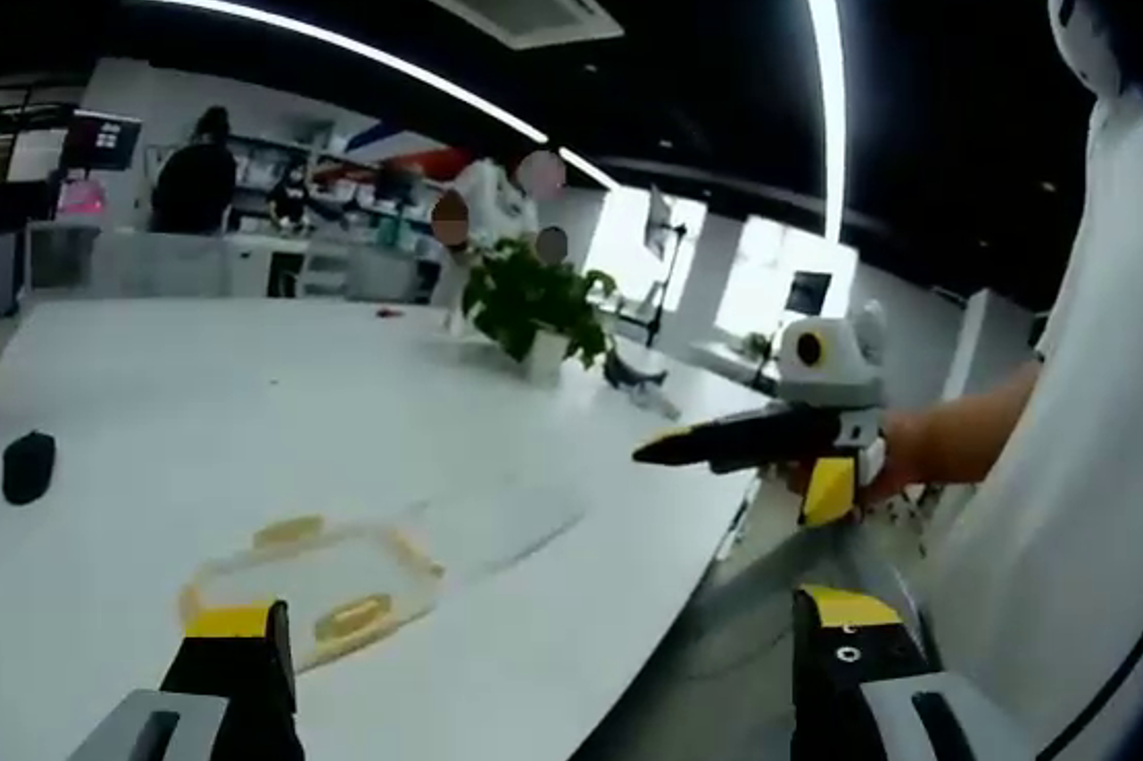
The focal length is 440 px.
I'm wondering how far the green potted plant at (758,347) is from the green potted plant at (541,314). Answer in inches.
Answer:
160.8 inches
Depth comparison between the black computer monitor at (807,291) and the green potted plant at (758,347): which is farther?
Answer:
the green potted plant
